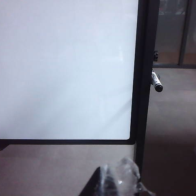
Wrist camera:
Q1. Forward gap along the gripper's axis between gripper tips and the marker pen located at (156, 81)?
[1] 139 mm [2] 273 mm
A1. 2

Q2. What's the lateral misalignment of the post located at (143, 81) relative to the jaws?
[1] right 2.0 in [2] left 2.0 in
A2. 1

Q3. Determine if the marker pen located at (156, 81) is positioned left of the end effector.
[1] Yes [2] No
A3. 2

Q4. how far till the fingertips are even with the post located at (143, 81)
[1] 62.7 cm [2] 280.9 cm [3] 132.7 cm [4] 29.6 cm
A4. 4

